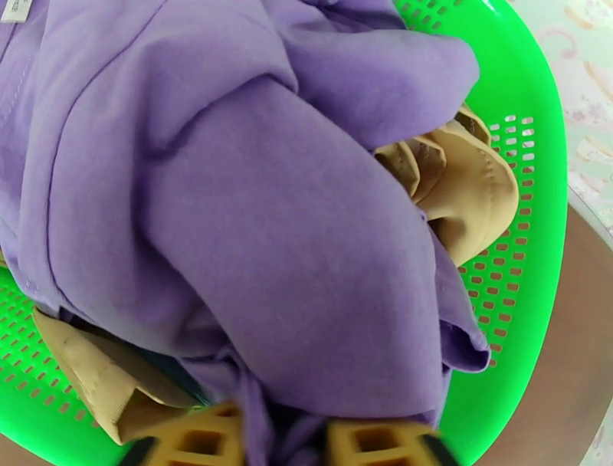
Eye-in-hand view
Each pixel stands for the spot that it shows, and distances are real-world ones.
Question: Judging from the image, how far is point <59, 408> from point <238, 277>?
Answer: About 9.6 cm.

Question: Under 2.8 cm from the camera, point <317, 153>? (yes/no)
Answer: no

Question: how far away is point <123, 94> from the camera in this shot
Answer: It's 6.2 cm away.

